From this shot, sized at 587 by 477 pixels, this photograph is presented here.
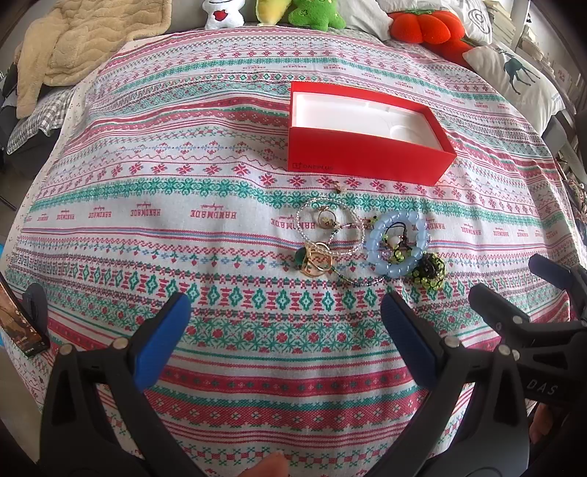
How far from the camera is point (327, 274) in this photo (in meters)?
0.178

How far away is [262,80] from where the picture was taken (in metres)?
0.278

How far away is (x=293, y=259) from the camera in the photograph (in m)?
0.182

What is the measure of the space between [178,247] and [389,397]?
0.680 feet

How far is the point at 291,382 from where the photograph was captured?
129 millimetres

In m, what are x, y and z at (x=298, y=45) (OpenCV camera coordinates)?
(0.029, -0.365, 0.332)

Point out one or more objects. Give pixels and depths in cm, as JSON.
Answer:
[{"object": "jewelry", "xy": [371, 242], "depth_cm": 19.0}, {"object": "patterned cloth", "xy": [220, 206], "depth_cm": 19.0}, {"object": "red box", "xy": [367, 161], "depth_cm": 20.4}]

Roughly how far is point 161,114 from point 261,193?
20.3 cm

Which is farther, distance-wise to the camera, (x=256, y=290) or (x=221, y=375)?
(x=256, y=290)

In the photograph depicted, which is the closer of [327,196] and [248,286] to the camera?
[248,286]

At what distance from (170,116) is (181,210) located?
157 millimetres

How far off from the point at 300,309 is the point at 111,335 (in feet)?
0.540

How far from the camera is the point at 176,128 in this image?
23.3 cm

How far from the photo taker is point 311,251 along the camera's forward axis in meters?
0.187

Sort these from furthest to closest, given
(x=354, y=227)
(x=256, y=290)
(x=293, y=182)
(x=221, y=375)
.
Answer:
(x=293, y=182)
(x=354, y=227)
(x=256, y=290)
(x=221, y=375)

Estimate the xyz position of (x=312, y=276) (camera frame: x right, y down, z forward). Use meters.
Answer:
(0.022, 0.036, 0.177)

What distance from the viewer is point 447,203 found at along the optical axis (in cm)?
21.2

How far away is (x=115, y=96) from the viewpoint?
289mm
